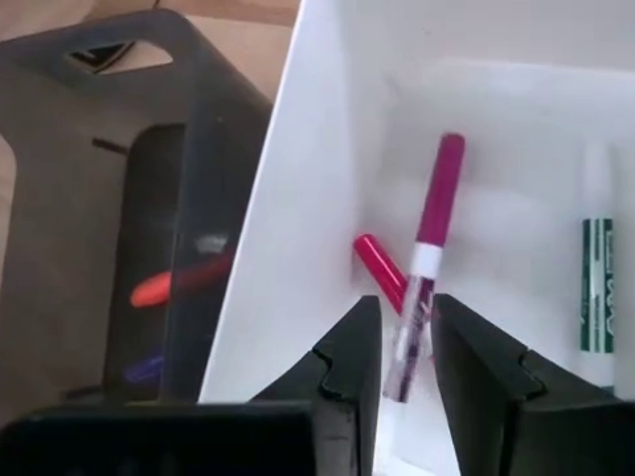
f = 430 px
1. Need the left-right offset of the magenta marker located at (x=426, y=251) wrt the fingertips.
right by 0.012m
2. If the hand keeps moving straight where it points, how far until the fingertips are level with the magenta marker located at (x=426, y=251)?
~0.063m
